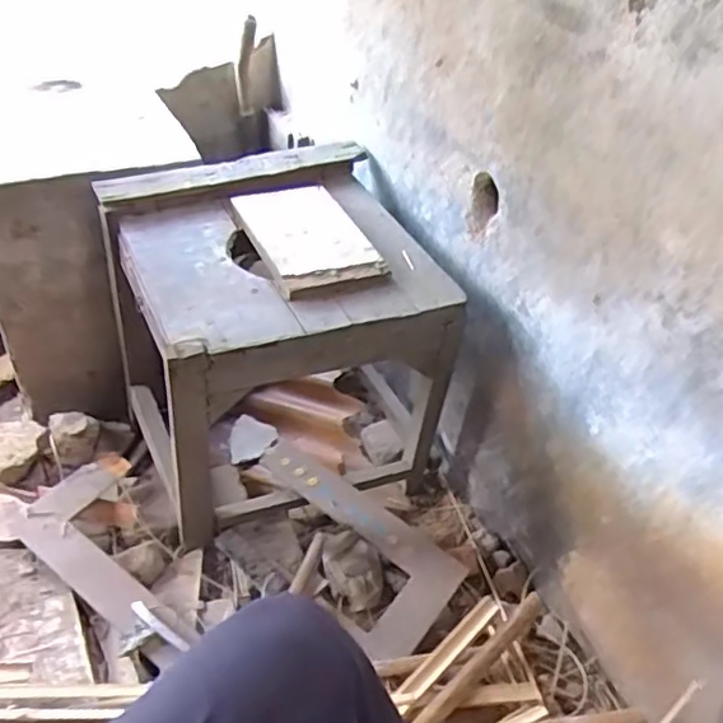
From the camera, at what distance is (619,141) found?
78.5 cm

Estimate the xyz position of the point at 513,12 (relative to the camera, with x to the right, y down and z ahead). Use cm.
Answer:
(18.5, -42.5, 89.1)

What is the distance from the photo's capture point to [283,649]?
494mm

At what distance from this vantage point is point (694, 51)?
2.226ft

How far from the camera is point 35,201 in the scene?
1.04m

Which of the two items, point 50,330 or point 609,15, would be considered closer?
point 609,15

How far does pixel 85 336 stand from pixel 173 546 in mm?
377

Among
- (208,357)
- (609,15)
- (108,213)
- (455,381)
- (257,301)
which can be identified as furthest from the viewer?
(455,381)

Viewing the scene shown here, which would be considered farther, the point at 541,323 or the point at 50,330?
the point at 50,330

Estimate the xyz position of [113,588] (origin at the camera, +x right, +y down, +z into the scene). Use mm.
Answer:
(-355, 325, 1048)

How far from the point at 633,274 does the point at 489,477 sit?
0.47 metres

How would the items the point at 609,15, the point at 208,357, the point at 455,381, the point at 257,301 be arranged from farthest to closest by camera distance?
the point at 455,381
the point at 257,301
the point at 208,357
the point at 609,15

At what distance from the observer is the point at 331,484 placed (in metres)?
1.21

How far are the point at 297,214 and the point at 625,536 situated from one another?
633 mm

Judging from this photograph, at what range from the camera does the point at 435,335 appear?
101.8cm

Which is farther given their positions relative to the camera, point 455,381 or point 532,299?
point 455,381

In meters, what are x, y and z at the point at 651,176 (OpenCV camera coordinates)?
(0.302, -0.193, 0.762)

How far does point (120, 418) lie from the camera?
1.33 metres

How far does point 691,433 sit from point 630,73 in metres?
0.39

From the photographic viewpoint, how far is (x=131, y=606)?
3.367 feet

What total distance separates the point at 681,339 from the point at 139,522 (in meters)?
0.82

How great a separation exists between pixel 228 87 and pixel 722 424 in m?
1.05

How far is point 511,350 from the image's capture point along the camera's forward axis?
104.8cm
